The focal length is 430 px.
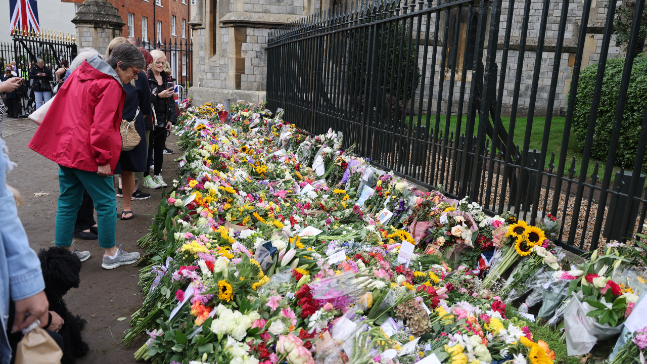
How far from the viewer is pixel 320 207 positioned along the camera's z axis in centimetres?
494

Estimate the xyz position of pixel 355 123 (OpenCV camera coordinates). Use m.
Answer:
(0.48, -0.89, 6.52)

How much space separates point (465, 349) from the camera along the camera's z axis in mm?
2422

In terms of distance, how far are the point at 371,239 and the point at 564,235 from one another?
2.49 meters

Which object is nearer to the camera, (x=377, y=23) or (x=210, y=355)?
(x=210, y=355)

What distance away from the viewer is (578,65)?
3.19 metres

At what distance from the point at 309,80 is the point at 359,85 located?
7.52ft

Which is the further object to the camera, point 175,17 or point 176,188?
point 175,17

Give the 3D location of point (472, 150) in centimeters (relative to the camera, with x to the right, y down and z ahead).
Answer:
(144, -30, 419)

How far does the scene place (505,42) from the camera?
3771 mm

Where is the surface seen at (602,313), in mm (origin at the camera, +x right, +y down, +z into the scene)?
(1582, 743, 2453)

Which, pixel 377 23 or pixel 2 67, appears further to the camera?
pixel 2 67

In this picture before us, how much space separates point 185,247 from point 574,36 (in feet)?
66.4

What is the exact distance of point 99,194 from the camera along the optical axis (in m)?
3.61

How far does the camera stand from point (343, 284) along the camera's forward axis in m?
2.52

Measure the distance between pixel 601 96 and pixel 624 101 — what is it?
6.54 metres

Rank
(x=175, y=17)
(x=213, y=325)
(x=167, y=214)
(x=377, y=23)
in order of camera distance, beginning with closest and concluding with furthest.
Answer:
(x=213, y=325)
(x=167, y=214)
(x=377, y=23)
(x=175, y=17)

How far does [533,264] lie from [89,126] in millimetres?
3611

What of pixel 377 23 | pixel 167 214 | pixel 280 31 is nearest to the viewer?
pixel 167 214

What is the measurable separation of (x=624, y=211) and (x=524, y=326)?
109cm

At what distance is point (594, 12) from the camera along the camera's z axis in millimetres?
17078

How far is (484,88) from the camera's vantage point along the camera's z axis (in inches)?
156

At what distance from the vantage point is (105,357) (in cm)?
269
